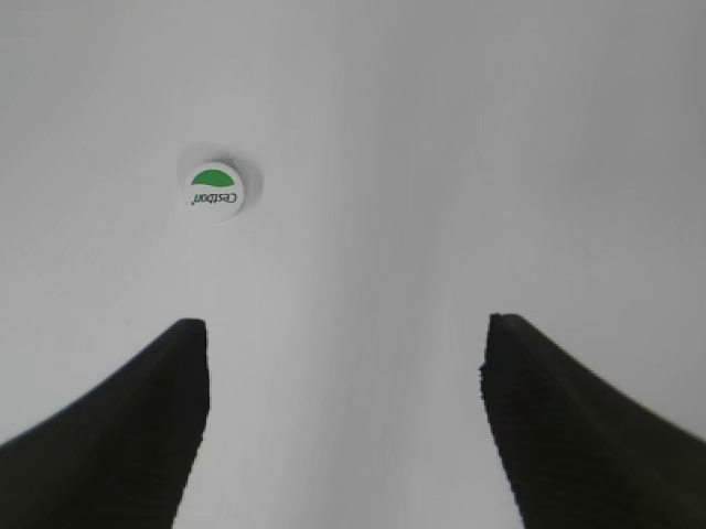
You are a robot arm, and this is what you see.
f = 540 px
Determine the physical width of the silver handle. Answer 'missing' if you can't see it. missing
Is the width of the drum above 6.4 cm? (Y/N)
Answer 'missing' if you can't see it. missing
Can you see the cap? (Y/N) Y
